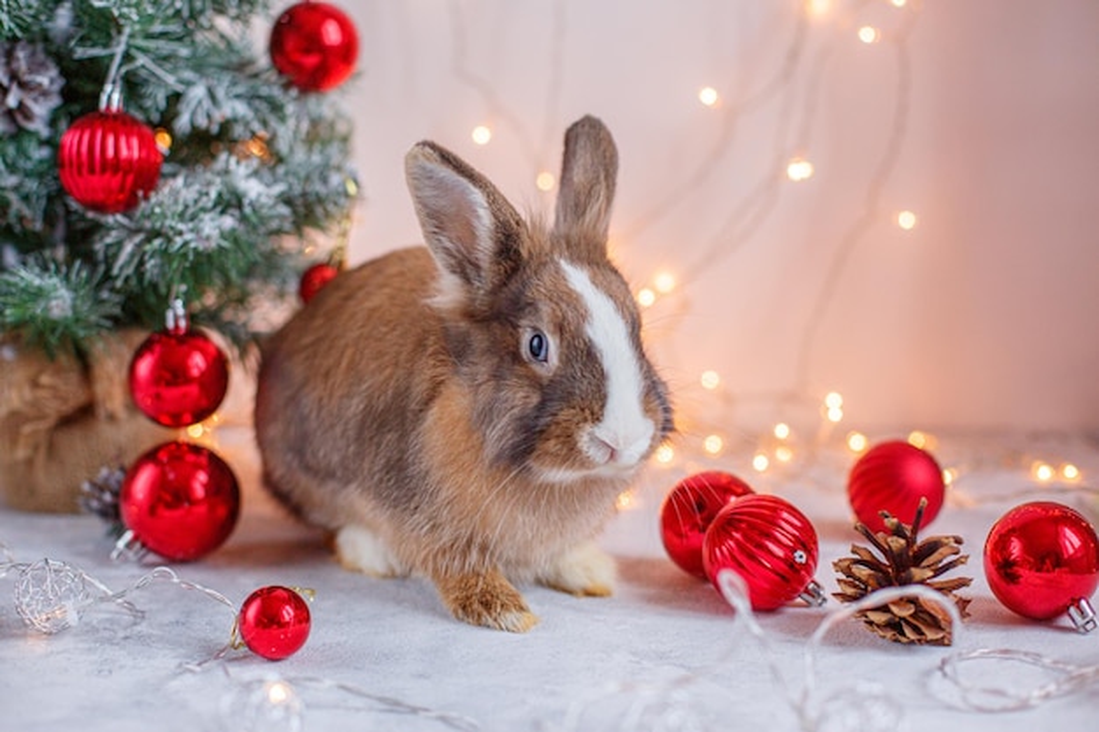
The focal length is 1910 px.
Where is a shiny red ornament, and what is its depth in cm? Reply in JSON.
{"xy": [1043, 562], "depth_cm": 85.2}
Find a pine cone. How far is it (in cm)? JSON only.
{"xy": [905, 573], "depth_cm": 85.7}
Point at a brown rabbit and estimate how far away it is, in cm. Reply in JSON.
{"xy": [471, 392], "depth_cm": 87.2}
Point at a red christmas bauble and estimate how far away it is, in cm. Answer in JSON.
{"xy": [179, 501], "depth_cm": 93.6}
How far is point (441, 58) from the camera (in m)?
1.21
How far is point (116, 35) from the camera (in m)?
0.96
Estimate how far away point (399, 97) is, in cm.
121.5
